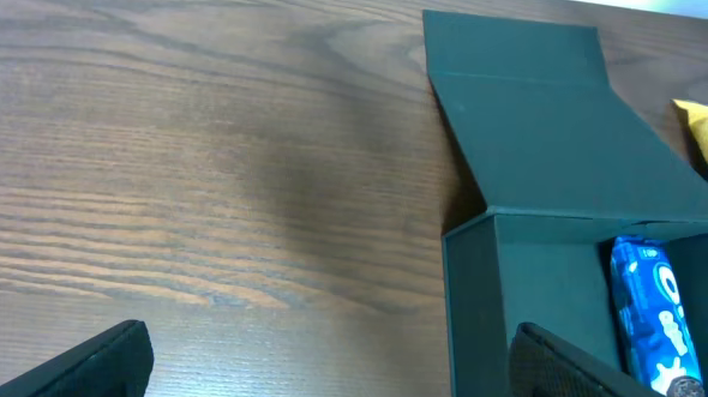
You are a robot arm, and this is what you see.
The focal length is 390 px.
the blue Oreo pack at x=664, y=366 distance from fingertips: 32.6 centimetres.
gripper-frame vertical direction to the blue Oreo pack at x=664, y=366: Down.
